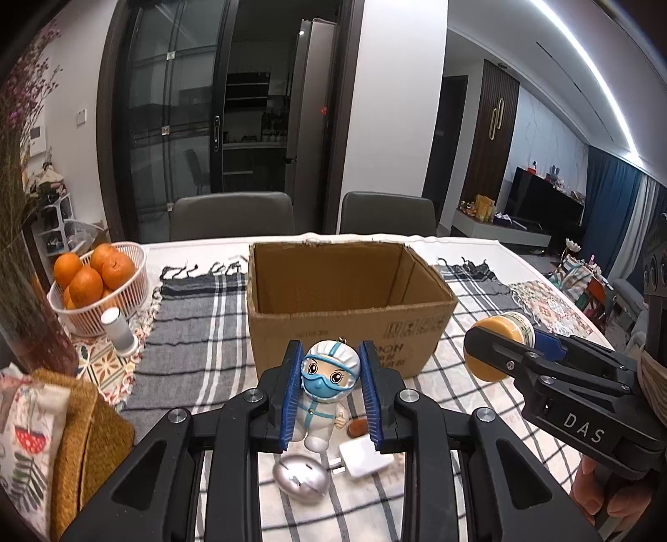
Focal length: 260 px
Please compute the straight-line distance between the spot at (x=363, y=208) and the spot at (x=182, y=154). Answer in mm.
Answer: Around 1194 mm.
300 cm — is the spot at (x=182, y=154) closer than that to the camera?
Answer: Yes.
